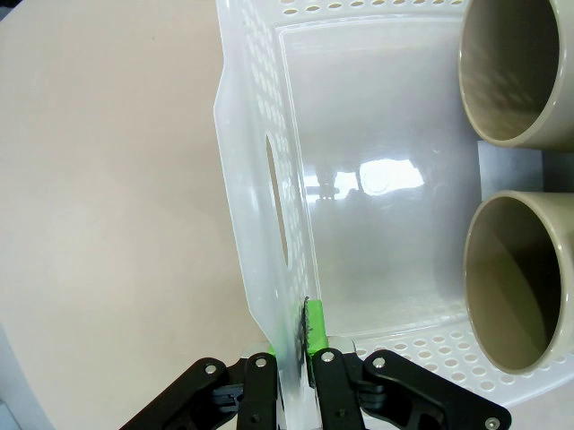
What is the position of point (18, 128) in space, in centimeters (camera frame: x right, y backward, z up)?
(-26.2, -23.0, 8.9)

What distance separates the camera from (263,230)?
3.89 inches

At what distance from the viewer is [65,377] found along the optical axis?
0.281 meters

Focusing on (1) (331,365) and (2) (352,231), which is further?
(2) (352,231)

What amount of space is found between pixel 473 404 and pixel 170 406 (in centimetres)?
8.3

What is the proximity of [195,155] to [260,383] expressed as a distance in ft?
0.506

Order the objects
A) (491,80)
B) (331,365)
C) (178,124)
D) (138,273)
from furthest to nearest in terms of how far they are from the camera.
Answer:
(138,273), (178,124), (491,80), (331,365)

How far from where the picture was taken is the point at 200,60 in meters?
0.189

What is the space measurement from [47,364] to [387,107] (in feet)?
1.426

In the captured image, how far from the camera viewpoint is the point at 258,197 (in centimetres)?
9.7

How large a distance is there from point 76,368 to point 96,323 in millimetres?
88

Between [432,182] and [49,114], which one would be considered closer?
[432,182]

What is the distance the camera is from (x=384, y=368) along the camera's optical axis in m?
0.090

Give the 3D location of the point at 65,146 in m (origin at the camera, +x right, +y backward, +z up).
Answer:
(-0.184, -0.221, 0.061)

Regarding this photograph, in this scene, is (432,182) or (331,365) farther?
(432,182)

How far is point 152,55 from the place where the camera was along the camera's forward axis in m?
0.194

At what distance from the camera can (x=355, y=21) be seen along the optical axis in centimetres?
16.8

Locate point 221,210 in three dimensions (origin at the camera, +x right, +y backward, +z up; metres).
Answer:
(-0.041, -0.205, 0.006)

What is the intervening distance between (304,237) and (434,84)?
0.122m

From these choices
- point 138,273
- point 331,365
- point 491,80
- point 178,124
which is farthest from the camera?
point 138,273

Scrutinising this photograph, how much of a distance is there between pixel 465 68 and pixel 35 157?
1.122ft

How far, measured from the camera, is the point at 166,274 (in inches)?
8.75

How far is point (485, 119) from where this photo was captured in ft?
0.472
